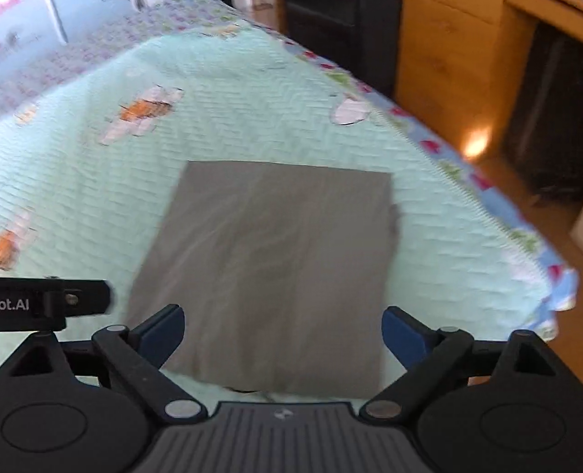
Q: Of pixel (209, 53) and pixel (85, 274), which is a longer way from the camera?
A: pixel (209, 53)
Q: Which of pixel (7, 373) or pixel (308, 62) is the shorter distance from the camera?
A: pixel (7, 373)
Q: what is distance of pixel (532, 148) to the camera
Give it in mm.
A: 887
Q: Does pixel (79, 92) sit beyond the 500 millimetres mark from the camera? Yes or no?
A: Yes.
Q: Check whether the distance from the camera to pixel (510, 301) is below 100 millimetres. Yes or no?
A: No.
